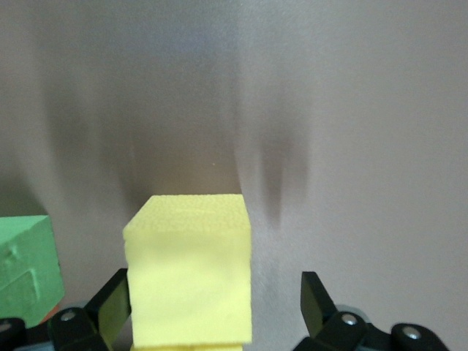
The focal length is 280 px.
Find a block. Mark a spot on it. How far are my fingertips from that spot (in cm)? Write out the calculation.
Where the fingertips would meet: pixel (218, 285), depth ≈ 16.4 cm
Block: pixel (189, 248), depth ≈ 12.5 cm
Forward = object depth - fingertip depth = 12.5 - 16.4 = -3.9 cm
Right of the fingertips ≈ -1.1 cm
Down from the fingertips ≈ -3.1 cm
Distance = sqrt(forward^2 + right^2 + down^2) = sqrt((-3.9)^2 + (-1.1)^2 + (-3.1)^2) = 5.1 cm
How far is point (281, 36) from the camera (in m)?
0.168
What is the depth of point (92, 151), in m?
0.177
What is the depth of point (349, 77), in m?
0.175
